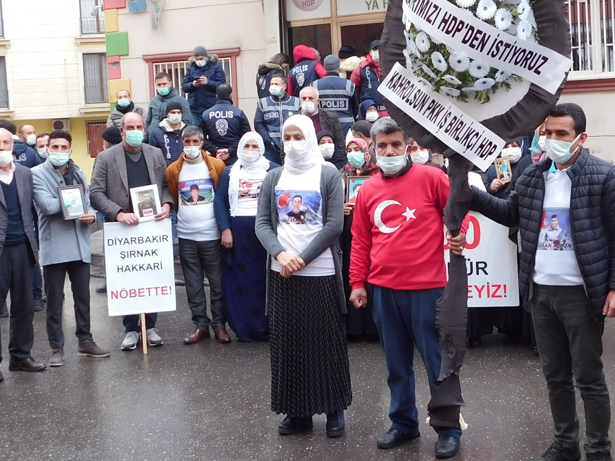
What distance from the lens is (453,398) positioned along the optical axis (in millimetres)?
5956

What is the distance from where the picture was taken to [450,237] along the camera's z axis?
18.4ft

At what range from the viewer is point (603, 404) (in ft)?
17.7

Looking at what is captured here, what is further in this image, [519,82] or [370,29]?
[370,29]

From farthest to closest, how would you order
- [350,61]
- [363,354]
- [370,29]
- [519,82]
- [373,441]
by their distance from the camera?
[370,29] → [350,61] → [363,354] → [373,441] → [519,82]

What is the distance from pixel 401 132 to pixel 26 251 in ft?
14.5

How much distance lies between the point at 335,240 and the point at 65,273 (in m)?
3.76

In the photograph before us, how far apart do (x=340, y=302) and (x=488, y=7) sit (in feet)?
8.20

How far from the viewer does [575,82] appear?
13.5m

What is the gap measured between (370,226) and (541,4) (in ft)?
5.98

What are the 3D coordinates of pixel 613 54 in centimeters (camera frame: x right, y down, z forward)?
(434, -250, 1325)

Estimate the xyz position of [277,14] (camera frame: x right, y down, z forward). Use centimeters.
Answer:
(-50, -363, 1599)

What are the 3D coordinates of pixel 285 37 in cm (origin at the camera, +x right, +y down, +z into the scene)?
(-38, -330, 1618)

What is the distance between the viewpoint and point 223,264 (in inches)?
383

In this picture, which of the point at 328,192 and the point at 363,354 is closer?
the point at 328,192

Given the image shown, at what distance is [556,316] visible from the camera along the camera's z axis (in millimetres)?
5500

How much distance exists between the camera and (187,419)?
7.09 metres

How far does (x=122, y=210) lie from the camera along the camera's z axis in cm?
954

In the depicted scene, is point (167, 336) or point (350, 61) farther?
point (350, 61)

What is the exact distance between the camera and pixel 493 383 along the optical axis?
24.5ft

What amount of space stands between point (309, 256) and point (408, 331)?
0.88m

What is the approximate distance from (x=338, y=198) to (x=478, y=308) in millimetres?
2573

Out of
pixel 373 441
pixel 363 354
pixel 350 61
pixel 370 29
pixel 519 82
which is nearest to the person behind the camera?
pixel 519 82
